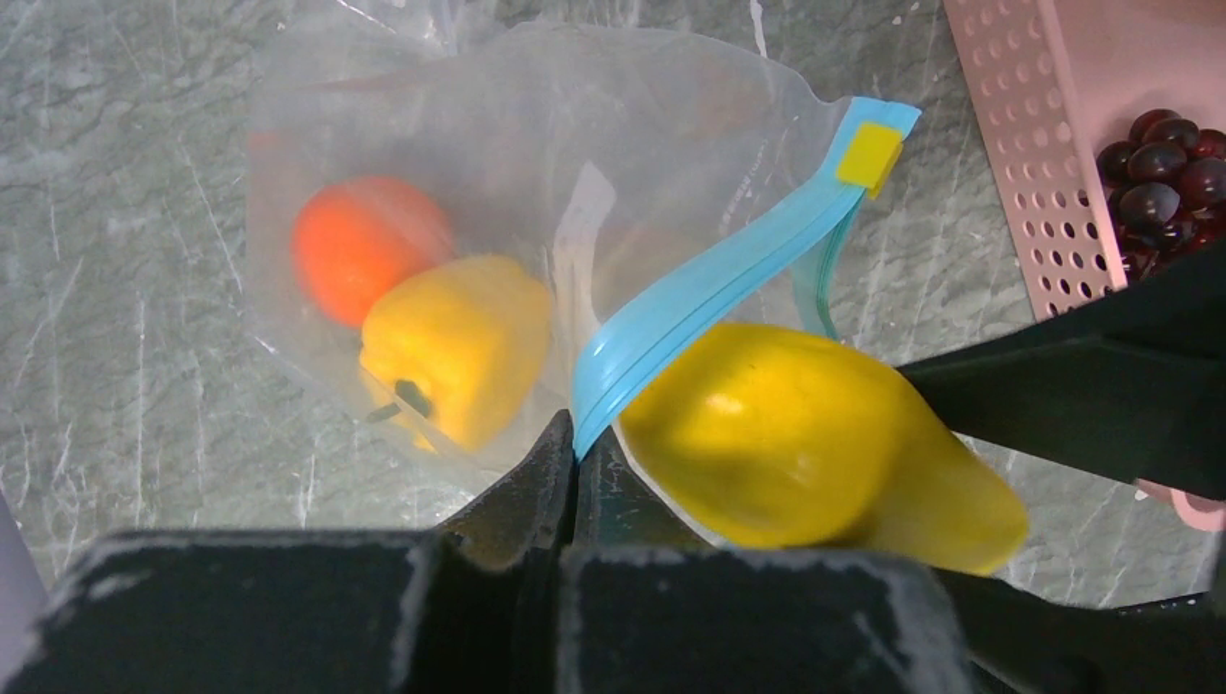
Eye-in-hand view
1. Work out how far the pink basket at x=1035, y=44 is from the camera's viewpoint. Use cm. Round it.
Roughly 26 centimeters.
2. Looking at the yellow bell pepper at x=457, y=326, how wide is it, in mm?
I'd put it at 80 millimeters.
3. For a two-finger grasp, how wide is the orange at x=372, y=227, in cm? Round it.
Just about 7 centimeters.
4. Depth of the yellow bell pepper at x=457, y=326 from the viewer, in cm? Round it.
Roughly 26 centimeters from the viewpoint.
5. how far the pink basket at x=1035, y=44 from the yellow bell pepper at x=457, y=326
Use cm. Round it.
Best guess: 27 centimeters.
